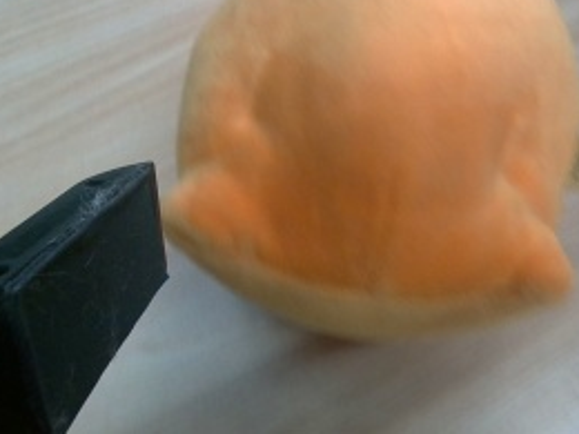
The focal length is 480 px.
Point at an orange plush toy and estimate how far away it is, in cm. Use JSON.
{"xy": [384, 96], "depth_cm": 11.1}
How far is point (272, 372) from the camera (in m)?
0.171
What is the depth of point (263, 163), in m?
0.119
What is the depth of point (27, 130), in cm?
22.0
